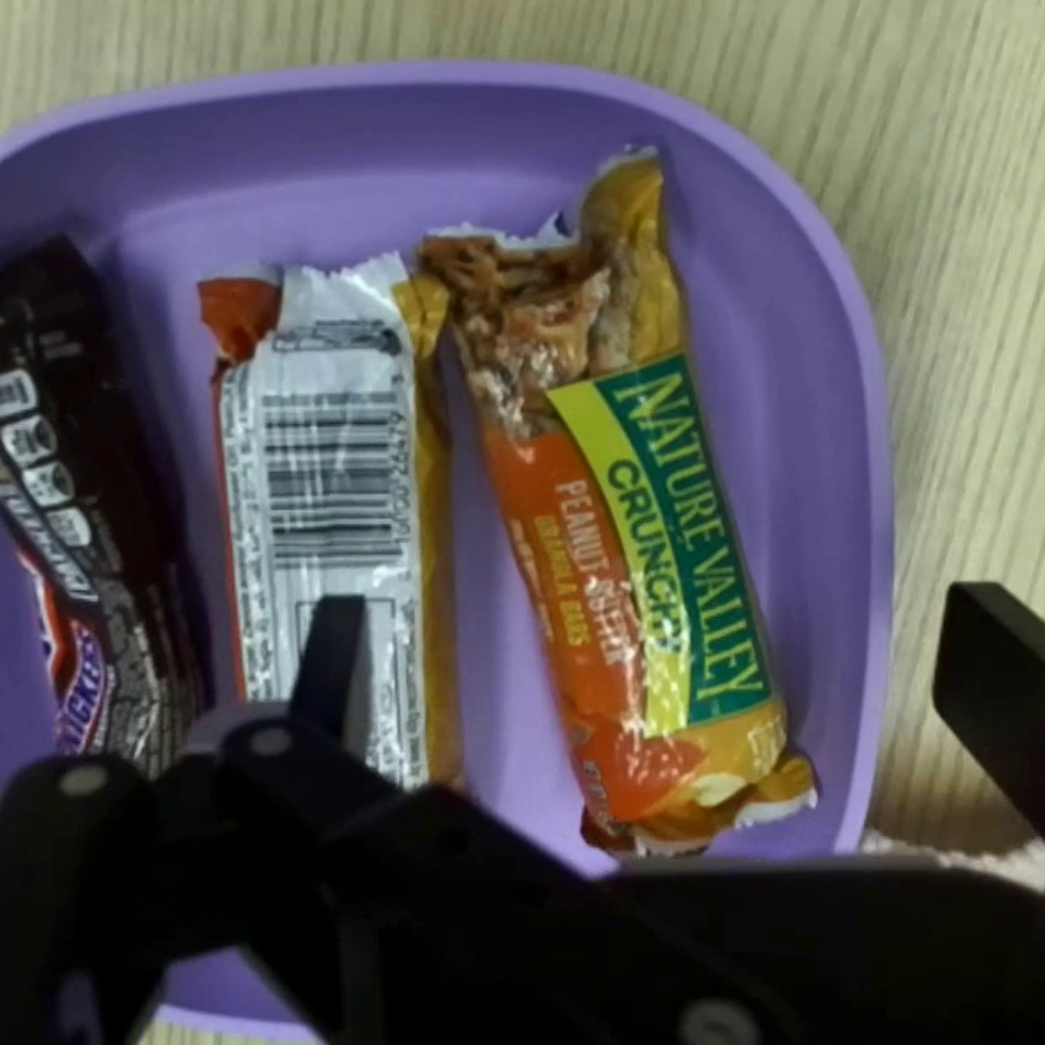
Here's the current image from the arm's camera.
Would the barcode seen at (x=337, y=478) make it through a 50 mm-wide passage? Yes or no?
Yes.

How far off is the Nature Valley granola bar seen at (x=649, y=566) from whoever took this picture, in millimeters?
About 186 mm from the camera.

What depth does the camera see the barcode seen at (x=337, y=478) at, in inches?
Looks like 7.3 in.

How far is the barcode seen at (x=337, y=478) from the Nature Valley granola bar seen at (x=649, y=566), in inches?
They're about 2.2 in apart.

